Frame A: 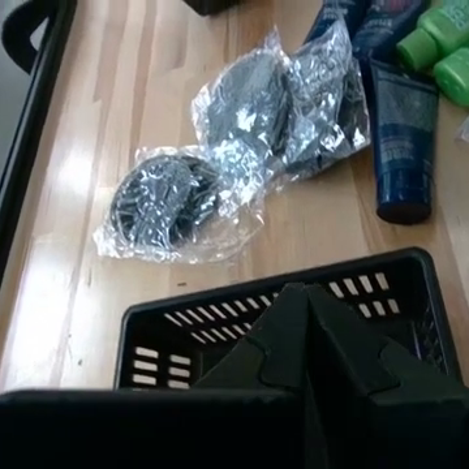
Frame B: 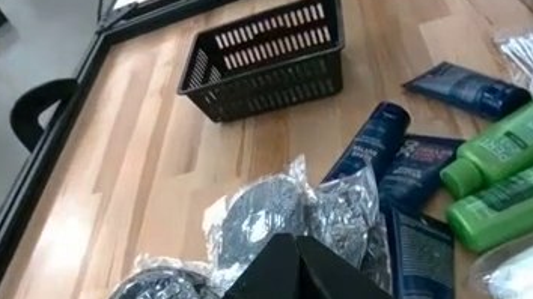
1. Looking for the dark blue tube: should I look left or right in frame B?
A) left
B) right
B
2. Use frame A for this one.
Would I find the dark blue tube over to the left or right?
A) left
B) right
B
